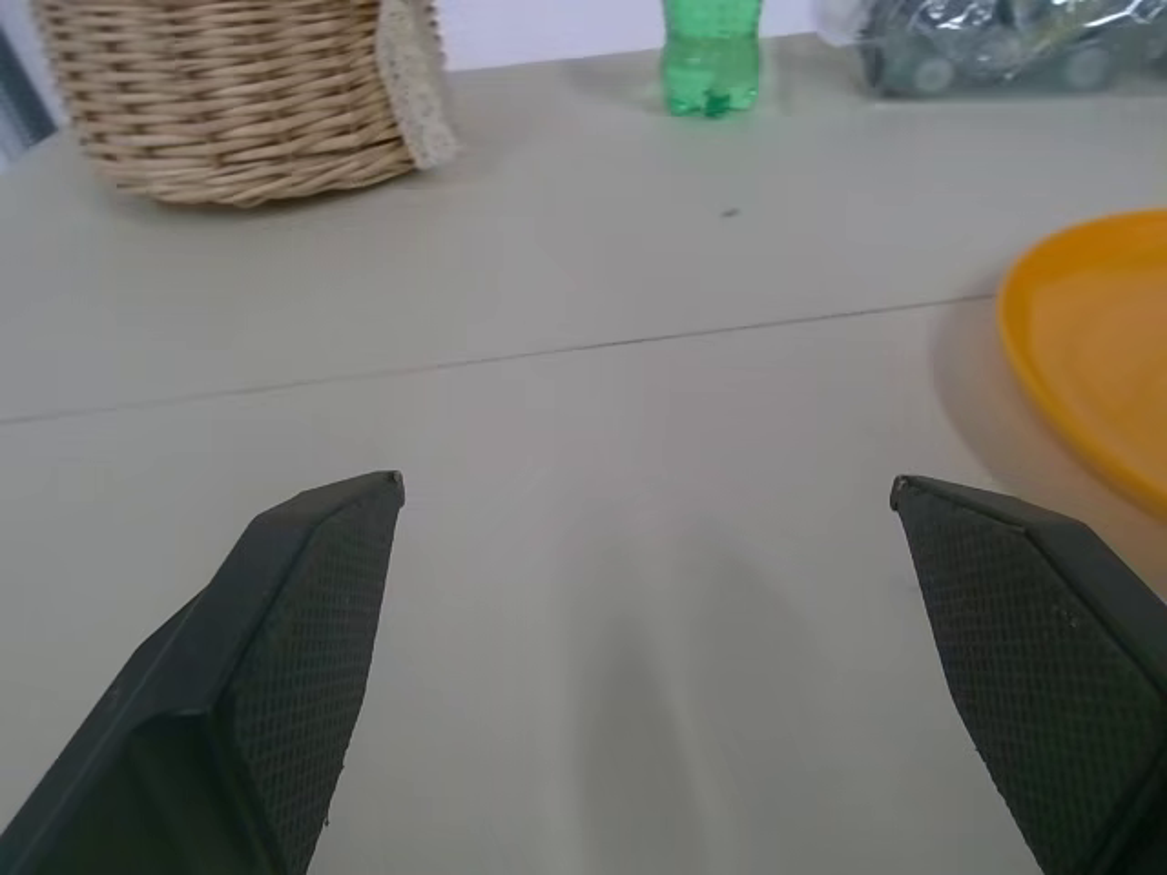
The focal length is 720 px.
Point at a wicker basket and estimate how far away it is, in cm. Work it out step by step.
Pixel: (239, 93)
Edges: (64, 104), (447, 104)
Size in the image = 447 - 64 = 383 px
Physical size: about 18.9 cm
Depth = focal length * physical size / size in the image = 720 * 18.9 / 383 = 35.5 cm
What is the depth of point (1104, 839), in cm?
6.1
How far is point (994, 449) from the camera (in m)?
0.211
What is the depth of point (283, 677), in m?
0.065
